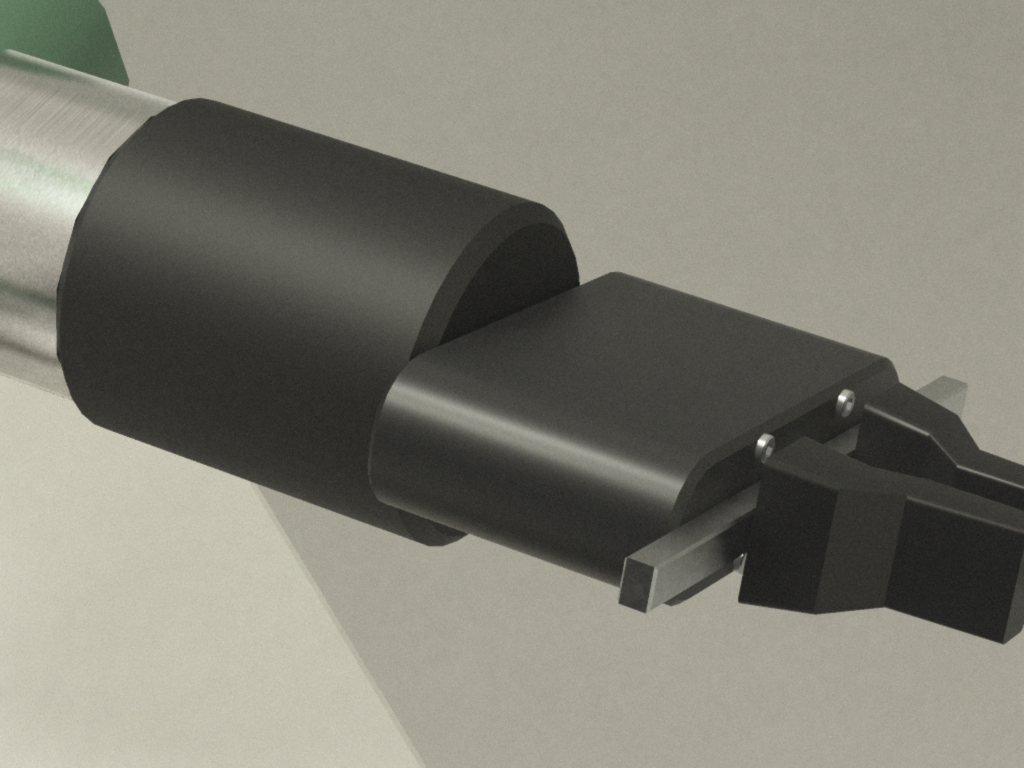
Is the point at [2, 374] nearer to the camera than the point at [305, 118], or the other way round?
the point at [2, 374]
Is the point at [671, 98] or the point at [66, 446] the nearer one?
the point at [66, 446]
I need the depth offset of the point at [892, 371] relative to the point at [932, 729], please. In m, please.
-1.06 m
